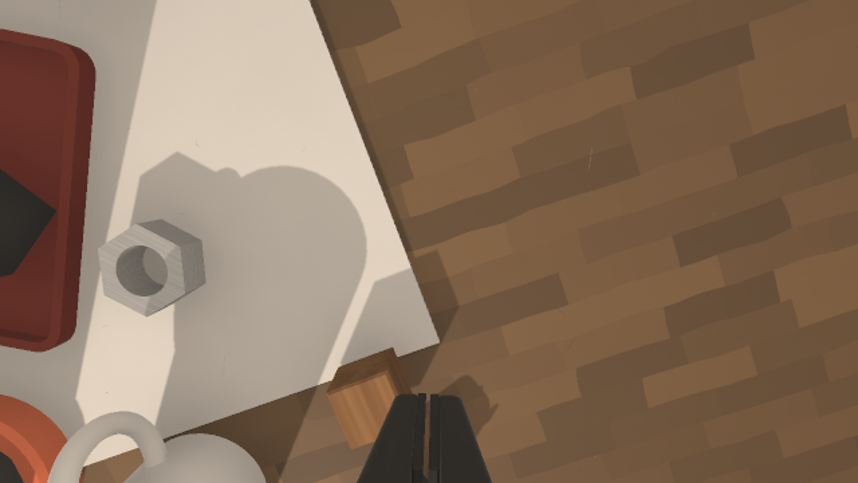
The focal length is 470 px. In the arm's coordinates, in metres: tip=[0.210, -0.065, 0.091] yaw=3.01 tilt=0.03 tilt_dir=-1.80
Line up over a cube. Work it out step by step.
Cube: pixel (366, 395)
Going straight down, the gripper lands at: (432, 267)
Offset right in the picture ≈ -0.028 m
Offset up in the picture ≈ -0.054 m
Picture right, in the arm's axes = (cos(yaw), sin(yaw)) = (cos(3.01), sin(3.01)) = (-0.991, 0.131)
Picture up, in the arm's axes = (-sin(yaw), cos(yaw)) = (-0.131, -0.991)
Move = offset right × picture right + offset up × picture up = -0.028 × (-0.991, 0.131) + (-0.054) × (-0.131, -0.991) = (0.035, 0.050) m
Goal = tip + move = (0.210, -0.065) + (0.035, 0.050) = (0.245, -0.015) m
Distance to move = √(0.035² + 0.050²) = 0.061 m
Lined up before the move (within 0.02 m)? 0.061 ≥ 0.02, so no
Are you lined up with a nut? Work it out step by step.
Nut: pixel (133, 274)
Going straight down, the gripper lands at: (432, 267)
Offset right in the picture ≈ -0.147 m
Offset up in the picture ≈ -0.005 m
Picture right, in the arm's axes = (cos(yaw), sin(yaw)) = (cos(3.01), sin(3.01)) = (-0.991, 0.131)
Picture up, in the arm's axes = (-sin(yaw), cos(yaw)) = (-0.131, -0.991)
Move = offset right × picture right + offset up × picture up = -0.147 × (-0.991, 0.131) + (-0.005) × (-0.131, -0.991) = (0.146, -0.014) m
Goal = tip + move = (0.210, -0.065) + (0.146, -0.014) = (0.356, -0.079) m
Distance to move = √(0.146² + (-0.014)²) = 0.147 m
Lined up (within 0.02 m)? 0.147 ≥ 0.02, so no
